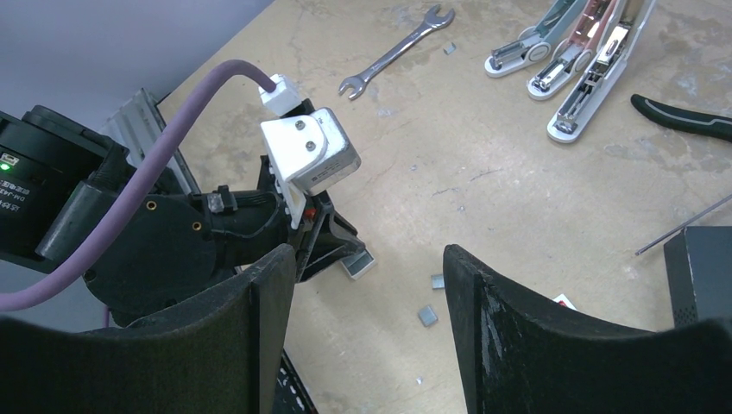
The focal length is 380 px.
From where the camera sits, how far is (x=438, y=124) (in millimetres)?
416

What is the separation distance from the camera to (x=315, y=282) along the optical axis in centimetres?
40.0

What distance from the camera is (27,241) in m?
0.179

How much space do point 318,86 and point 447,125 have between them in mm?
193

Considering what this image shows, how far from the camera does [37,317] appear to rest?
1.712 feet

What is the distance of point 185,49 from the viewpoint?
62.4 centimetres

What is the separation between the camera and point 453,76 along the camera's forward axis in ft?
1.414

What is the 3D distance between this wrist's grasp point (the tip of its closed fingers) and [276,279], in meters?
0.042

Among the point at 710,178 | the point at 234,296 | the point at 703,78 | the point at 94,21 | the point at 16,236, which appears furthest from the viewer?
the point at 94,21

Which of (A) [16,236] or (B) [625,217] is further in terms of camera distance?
(B) [625,217]

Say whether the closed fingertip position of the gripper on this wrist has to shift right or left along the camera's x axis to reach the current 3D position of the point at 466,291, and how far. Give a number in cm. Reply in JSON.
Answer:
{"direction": "right", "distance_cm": 3.0}

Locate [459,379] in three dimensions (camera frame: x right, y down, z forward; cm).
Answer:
(7.4, 14.3, 32.0)

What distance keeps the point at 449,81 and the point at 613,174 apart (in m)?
0.199

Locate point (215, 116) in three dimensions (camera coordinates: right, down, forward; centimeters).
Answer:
(-23.2, -14.2, 55.0)

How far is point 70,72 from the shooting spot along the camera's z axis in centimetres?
55.6

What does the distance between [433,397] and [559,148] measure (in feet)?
0.848

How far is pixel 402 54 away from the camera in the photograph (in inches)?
18.46

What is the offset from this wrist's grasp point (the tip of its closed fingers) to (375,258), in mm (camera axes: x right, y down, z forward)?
(4, 31, 236)

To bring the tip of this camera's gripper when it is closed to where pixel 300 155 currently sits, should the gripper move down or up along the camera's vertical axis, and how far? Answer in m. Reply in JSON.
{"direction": "up", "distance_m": 0.049}

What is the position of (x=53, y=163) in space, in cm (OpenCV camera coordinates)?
(-16.7, -2.6, 19.4)

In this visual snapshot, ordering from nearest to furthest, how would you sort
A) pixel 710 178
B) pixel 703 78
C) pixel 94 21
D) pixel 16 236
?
pixel 16 236 → pixel 710 178 → pixel 703 78 → pixel 94 21

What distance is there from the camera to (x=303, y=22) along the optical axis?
558 mm

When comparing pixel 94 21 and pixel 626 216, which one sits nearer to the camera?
pixel 626 216

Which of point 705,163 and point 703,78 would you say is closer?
point 705,163

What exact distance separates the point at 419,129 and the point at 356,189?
0.098 metres

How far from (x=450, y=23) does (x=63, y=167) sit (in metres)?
0.426

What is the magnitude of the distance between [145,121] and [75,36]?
5.43 inches
